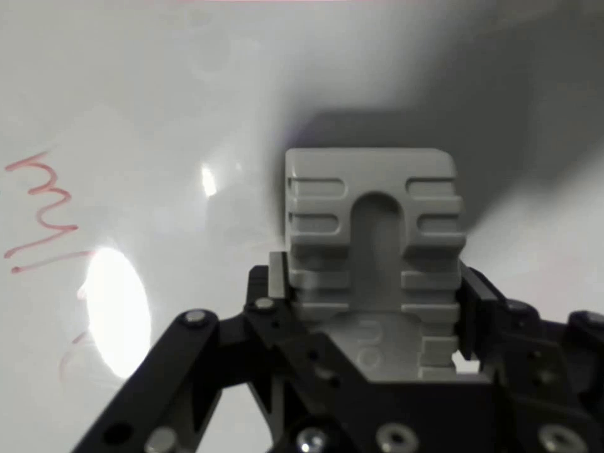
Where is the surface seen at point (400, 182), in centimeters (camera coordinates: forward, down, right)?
(14.7, -1.4, 3.1)

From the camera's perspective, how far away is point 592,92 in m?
0.174

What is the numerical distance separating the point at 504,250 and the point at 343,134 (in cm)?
8.6

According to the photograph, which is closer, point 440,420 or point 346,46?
point 440,420

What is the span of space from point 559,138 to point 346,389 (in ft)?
0.473

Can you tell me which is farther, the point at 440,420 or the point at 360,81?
the point at 360,81

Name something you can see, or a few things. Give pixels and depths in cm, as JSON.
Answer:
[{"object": "red squiggle", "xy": [51, 183], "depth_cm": 17.8}, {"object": "whiteboard eraser", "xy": [373, 170], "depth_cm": 14.8}]

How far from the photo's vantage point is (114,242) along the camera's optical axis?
18.8 centimetres

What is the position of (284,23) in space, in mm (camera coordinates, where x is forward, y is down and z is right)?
(159, -70, -6)

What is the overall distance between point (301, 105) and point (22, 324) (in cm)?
15.7

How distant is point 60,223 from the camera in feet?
0.604

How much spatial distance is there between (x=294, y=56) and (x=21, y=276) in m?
0.146

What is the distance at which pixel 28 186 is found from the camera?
0.178m

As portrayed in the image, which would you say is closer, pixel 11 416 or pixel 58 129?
pixel 58 129

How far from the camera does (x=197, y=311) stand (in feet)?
0.408

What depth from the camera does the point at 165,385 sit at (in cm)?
9.4

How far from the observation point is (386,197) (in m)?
0.146

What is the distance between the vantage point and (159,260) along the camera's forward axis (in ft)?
0.630
